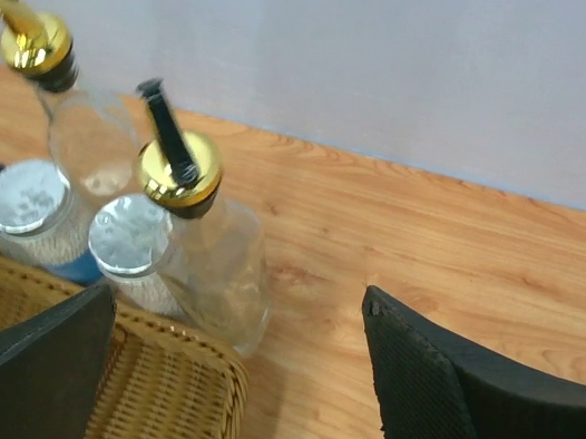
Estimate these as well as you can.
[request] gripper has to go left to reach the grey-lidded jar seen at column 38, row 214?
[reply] yep
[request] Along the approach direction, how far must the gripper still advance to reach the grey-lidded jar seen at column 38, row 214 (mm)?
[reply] That'd be 135 millimeters.
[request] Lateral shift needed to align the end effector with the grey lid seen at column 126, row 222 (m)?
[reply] My estimate is 0.08 meters to the left.
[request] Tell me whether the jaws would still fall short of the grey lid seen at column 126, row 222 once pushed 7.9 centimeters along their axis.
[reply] yep
